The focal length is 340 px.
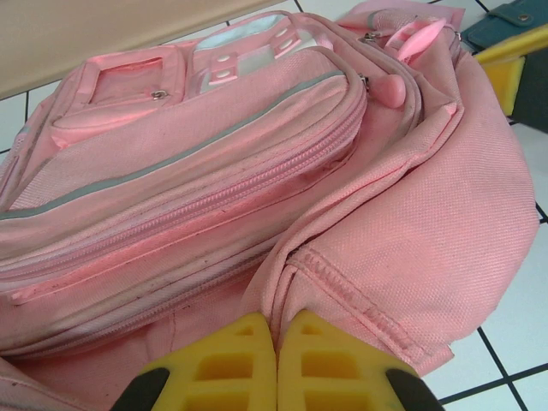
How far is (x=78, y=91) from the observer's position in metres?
0.343

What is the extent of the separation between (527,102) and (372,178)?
149 mm

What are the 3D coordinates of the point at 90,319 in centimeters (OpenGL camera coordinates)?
(-9.8, -6.1, -18.1)

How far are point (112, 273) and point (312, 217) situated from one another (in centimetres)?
13.3

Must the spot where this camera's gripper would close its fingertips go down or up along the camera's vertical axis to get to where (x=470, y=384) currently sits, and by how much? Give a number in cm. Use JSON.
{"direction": "down", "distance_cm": 9.9}

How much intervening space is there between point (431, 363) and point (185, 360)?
8.3cm

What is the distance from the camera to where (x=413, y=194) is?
0.370 ft

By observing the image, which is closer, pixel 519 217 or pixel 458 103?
pixel 519 217

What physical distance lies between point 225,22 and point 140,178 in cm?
37.1

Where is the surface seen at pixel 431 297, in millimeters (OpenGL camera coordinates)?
(50, -28, -106)

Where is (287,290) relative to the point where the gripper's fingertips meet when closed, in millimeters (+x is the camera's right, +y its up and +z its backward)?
(3, 9, -7)

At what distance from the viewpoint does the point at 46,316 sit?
18.3cm

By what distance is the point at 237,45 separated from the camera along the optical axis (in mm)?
342

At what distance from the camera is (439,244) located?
109mm

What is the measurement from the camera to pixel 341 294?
0.334 ft

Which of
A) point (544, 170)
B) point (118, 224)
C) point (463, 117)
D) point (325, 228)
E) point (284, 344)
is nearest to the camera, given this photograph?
point (284, 344)

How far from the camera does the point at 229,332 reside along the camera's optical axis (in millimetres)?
79

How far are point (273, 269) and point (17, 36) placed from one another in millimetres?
540

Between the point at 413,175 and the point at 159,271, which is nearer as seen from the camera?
the point at 413,175

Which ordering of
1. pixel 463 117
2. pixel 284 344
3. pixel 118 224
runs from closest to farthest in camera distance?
1. pixel 284 344
2. pixel 463 117
3. pixel 118 224

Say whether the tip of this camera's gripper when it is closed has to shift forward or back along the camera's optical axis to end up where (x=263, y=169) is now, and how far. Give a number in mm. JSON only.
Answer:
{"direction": "forward", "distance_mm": 80}

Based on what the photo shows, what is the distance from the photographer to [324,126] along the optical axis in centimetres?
17.3

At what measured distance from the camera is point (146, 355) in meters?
0.212

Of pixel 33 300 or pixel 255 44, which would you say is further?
pixel 255 44

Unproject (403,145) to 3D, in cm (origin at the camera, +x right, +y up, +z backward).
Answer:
(4.7, 2.3, -12.2)

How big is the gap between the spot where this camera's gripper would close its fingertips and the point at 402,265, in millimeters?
45

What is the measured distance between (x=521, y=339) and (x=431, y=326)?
0.721 ft
